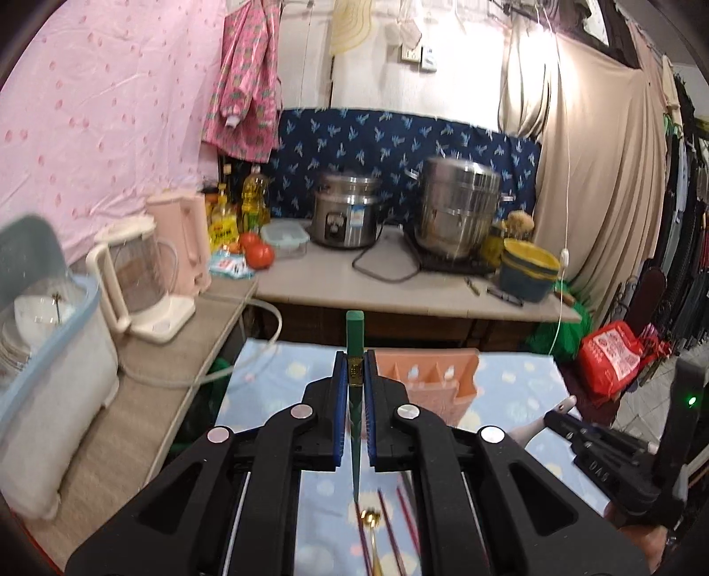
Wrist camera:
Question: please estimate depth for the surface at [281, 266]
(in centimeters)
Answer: The surface at [281, 266] sits about 81.9 cm away.

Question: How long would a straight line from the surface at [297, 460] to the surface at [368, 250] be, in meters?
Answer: I'd say 0.952 m.

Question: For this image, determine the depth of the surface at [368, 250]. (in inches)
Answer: The surface at [368, 250] sits about 39.1 in away.

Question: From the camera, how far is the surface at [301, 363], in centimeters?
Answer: It's 52.3 cm away.

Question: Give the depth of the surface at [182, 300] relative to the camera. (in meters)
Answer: Depth: 0.518 m.

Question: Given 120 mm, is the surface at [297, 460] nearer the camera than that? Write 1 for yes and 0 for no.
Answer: 1

